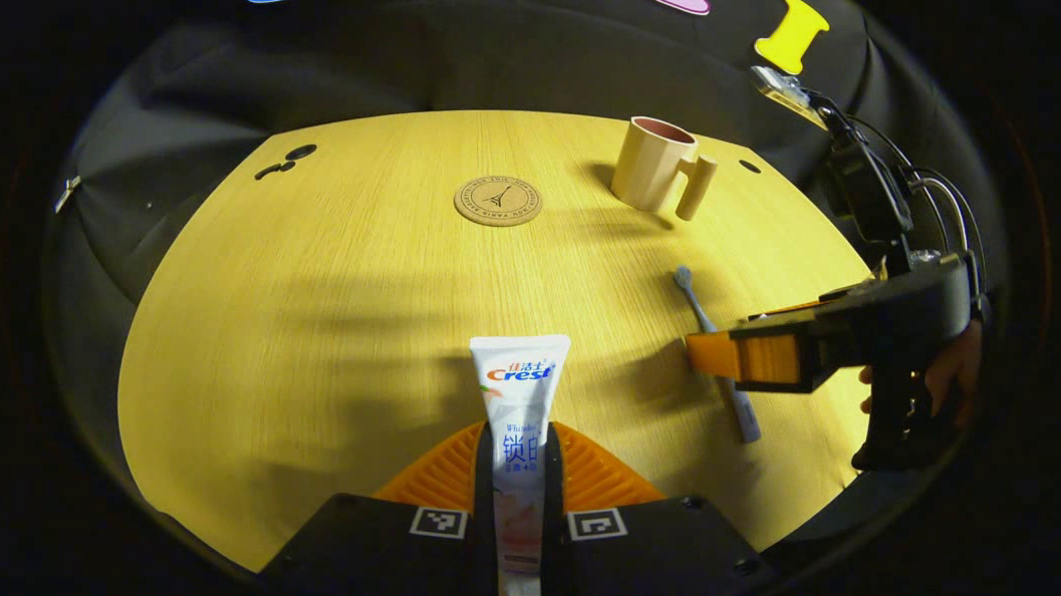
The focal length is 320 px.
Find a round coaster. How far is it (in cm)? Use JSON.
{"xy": [499, 201], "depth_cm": 30.9}
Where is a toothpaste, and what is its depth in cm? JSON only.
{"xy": [517, 361], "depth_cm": 13.0}
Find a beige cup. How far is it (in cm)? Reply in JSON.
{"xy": [659, 147], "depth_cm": 26.8}
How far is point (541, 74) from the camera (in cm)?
42.0
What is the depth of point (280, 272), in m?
0.223
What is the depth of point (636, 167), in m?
0.299
